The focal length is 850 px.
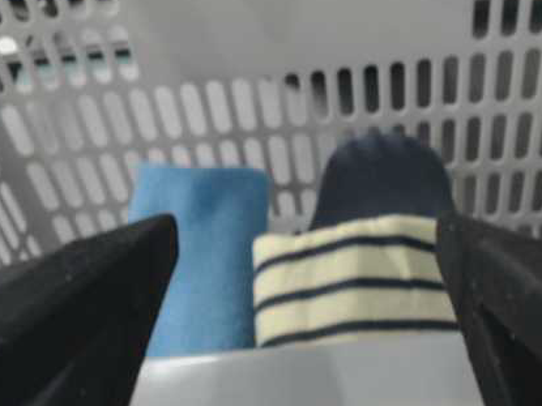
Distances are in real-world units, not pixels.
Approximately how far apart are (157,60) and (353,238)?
0.525 feet

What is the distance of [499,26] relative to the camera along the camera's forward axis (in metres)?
0.414

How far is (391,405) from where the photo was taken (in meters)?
0.190

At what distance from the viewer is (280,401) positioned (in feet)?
0.634

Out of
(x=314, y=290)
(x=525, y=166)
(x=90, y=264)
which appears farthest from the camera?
(x=525, y=166)

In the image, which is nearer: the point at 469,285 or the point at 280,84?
the point at 469,285

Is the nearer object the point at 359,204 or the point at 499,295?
the point at 499,295

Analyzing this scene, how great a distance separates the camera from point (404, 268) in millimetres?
324

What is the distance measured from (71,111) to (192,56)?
81mm

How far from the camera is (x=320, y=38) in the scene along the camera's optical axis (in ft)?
1.382

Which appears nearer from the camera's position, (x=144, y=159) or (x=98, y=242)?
(x=98, y=242)

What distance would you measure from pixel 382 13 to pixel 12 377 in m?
0.344

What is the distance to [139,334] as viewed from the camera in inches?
5.80

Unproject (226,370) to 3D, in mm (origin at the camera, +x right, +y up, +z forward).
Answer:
(-10, -39, 200)

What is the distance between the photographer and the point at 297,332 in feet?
1.036

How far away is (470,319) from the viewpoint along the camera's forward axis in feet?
0.484

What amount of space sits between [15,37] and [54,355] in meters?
0.349

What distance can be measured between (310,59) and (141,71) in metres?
0.087

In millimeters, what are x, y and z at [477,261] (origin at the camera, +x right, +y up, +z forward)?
(34, -10, 141)

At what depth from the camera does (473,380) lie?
0.192m

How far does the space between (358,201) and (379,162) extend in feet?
0.103

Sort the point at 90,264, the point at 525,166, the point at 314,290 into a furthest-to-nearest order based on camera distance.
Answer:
the point at 525,166, the point at 314,290, the point at 90,264

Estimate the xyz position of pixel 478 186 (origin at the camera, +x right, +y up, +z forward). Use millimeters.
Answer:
(114, 9, 465)
